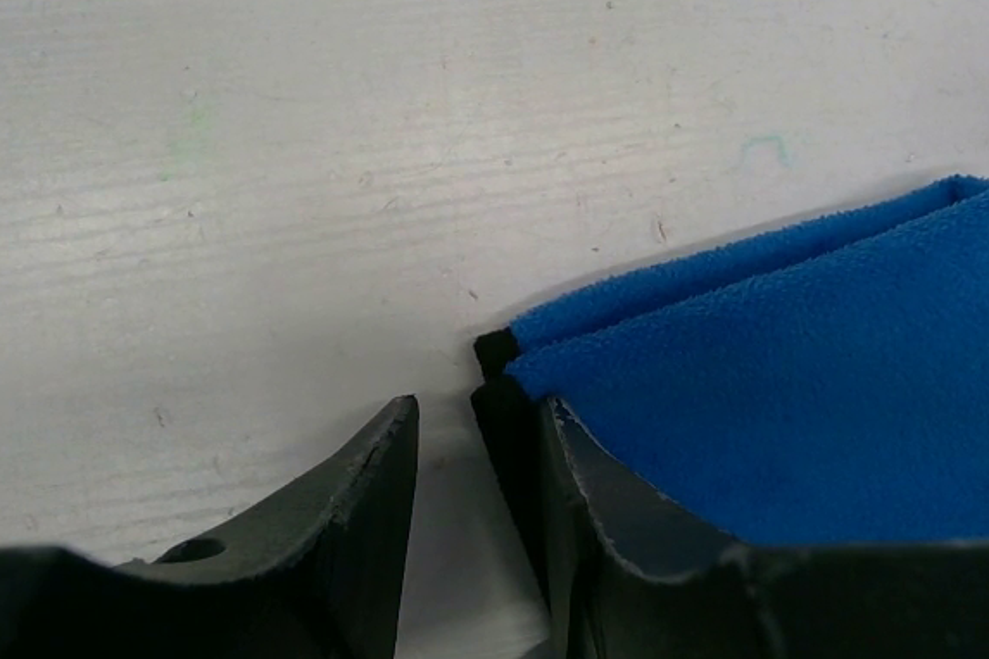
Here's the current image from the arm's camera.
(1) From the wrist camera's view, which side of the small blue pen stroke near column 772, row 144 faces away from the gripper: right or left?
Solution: Right.
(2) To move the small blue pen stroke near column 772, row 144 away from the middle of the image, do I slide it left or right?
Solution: Right.
